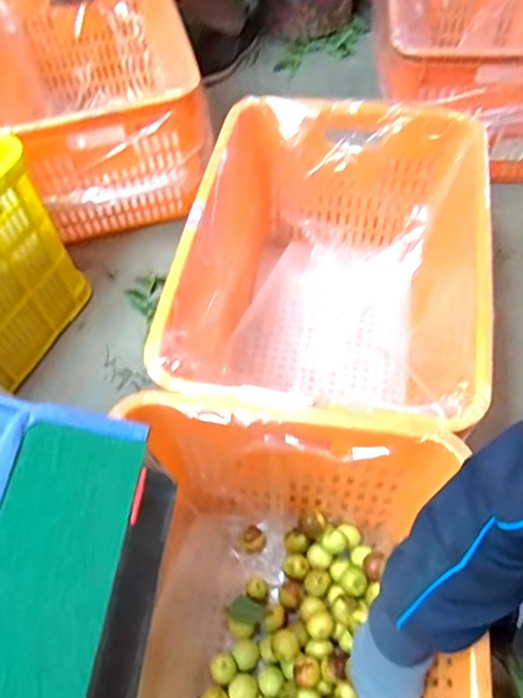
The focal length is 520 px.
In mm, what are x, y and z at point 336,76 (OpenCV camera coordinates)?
(193, -693, 1410)

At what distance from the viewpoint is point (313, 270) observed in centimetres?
98.9

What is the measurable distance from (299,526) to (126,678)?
36.4 cm

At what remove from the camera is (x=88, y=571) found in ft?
1.042

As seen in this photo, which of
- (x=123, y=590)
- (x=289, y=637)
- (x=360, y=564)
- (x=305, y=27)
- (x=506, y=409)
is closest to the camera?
(x=123, y=590)

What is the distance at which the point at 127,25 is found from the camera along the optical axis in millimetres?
1202

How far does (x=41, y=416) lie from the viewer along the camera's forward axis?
35.1cm

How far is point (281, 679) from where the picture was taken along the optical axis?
23.26 inches

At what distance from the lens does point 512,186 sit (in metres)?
1.084

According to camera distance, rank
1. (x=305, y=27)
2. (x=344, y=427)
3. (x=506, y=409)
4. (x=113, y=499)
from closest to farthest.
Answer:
1. (x=113, y=499)
2. (x=344, y=427)
3. (x=506, y=409)
4. (x=305, y=27)

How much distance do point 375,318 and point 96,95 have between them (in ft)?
2.961

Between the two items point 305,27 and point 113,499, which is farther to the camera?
point 305,27

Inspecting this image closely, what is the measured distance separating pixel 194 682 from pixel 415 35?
4.152 feet

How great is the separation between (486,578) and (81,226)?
3.085 feet

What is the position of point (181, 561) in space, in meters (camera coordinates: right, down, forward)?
(-0.107, 0.287, 0.674)

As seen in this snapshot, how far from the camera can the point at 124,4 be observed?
1180mm

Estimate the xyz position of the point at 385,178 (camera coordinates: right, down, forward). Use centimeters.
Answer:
(20.4, -27.7, 88.4)

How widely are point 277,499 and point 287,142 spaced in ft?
1.783

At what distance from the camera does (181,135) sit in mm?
933

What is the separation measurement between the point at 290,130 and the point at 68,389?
546mm

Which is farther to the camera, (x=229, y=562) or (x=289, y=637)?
(x=229, y=562)

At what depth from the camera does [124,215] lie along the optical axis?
3.416ft
